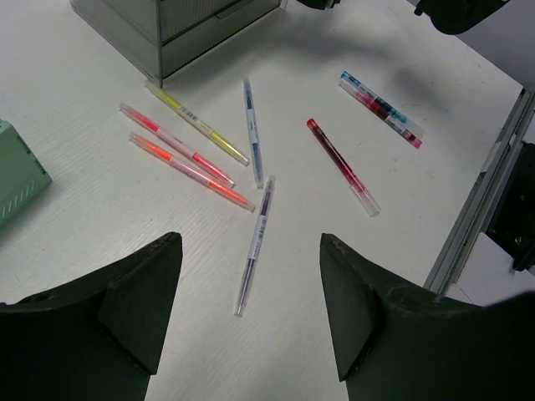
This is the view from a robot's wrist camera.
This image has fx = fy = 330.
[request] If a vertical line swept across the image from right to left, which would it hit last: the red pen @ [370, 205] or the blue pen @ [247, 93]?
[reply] the blue pen
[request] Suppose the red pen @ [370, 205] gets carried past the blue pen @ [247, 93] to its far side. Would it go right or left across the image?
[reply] left
